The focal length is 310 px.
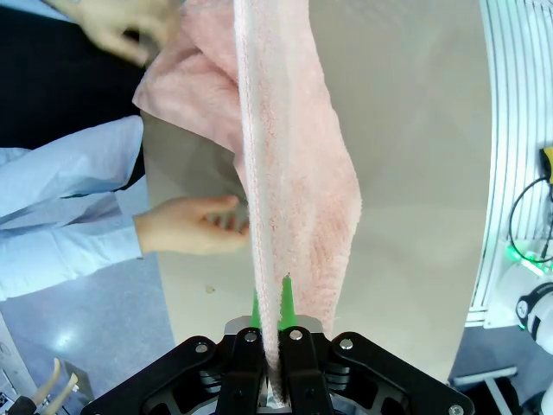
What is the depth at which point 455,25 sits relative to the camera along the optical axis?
1.257 feet

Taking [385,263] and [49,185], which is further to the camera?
[385,263]

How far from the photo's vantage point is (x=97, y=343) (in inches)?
74.32

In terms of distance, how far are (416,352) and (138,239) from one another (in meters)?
0.540

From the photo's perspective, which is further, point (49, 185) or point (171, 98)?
point (171, 98)

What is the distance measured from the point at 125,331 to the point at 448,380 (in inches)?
84.28

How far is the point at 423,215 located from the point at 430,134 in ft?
0.431

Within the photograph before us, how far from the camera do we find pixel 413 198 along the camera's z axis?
1.535 ft

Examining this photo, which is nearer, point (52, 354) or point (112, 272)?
point (112, 272)

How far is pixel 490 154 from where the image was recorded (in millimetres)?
428

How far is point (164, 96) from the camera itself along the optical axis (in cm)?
48.7

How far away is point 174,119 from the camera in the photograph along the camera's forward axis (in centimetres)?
49.6

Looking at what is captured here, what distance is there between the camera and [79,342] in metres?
1.934

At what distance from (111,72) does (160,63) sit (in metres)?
0.089

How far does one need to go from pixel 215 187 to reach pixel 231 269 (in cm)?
14.8

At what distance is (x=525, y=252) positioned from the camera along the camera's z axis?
0.579 m

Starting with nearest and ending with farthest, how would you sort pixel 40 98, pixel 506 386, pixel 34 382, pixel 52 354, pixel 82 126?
pixel 40 98
pixel 82 126
pixel 506 386
pixel 52 354
pixel 34 382

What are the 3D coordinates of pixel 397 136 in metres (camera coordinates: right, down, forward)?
(0.188, -0.117, 0.448)

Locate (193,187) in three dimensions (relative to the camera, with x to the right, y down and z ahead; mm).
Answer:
(-139, -42, 520)

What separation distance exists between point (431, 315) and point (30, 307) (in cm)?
283.2

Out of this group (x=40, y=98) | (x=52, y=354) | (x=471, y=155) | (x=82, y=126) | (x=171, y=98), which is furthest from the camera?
(x=52, y=354)

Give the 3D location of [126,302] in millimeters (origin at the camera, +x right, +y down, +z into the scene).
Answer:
(-914, 551, 1721)

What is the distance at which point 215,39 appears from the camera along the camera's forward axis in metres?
0.449
